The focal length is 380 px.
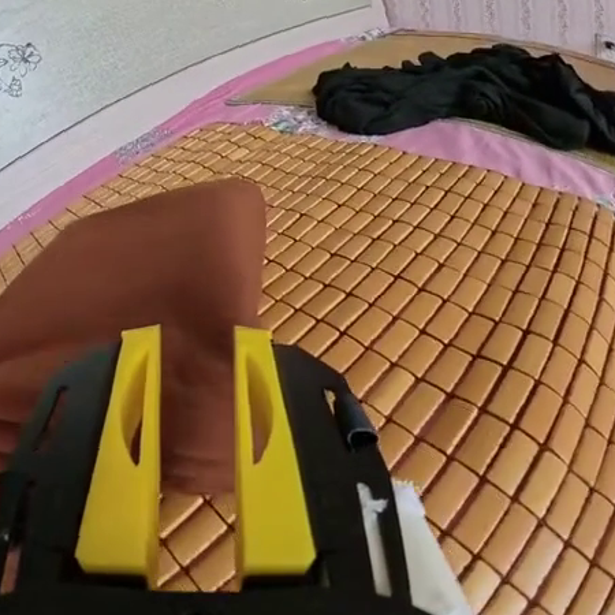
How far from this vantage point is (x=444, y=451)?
268 millimetres

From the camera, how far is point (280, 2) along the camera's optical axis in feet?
3.386

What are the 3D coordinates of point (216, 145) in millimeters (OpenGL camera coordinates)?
(-171, 331, -725)

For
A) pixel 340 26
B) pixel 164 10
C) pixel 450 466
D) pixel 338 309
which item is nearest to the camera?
pixel 450 466

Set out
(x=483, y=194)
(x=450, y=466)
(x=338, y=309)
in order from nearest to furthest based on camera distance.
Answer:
(x=450, y=466)
(x=338, y=309)
(x=483, y=194)

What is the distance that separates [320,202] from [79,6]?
789 millimetres

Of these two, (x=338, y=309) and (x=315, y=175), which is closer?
(x=338, y=309)

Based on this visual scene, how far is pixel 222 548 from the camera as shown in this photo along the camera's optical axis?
225 millimetres

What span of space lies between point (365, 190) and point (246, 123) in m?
0.414

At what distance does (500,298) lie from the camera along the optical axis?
1.188ft

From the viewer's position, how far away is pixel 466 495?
0.244 m

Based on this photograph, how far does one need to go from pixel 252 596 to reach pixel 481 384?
0.298m

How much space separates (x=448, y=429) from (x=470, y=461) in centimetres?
2.9

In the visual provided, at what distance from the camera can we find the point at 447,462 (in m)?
0.261

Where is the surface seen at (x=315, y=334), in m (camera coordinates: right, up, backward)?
(0.007, -0.024, -0.357)

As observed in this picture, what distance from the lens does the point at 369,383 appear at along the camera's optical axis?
0.316 metres

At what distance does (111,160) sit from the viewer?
785 millimetres

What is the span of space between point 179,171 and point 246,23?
0.680 m

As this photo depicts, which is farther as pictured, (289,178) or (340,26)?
(340,26)

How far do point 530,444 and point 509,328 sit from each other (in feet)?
0.361

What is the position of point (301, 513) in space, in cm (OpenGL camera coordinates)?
(0.0, -3.8, -6.6)

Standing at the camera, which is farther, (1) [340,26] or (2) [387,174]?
(1) [340,26]

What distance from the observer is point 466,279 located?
38.5cm
